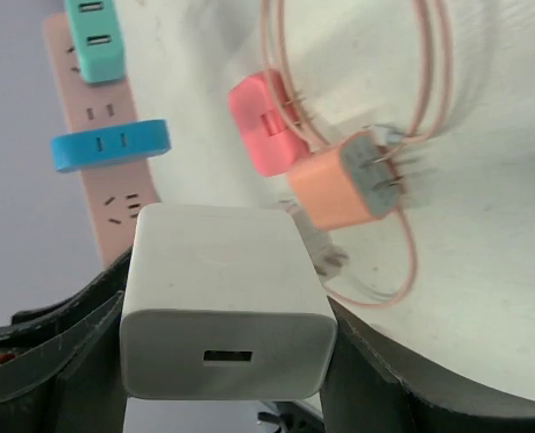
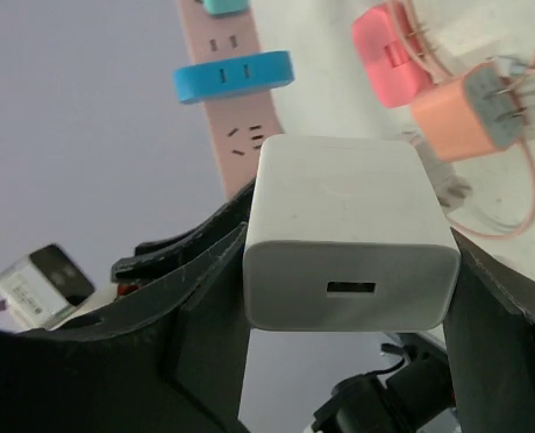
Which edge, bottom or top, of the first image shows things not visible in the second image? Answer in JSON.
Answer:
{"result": "top"}
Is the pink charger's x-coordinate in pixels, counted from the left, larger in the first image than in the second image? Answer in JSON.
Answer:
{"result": "no"}
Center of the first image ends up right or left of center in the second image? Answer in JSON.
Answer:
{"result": "right"}
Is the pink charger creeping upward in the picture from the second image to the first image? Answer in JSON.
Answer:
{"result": "no"}
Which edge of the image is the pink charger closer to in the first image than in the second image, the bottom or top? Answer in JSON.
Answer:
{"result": "bottom"}
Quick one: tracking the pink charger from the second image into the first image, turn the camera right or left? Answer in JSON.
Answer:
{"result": "left"}
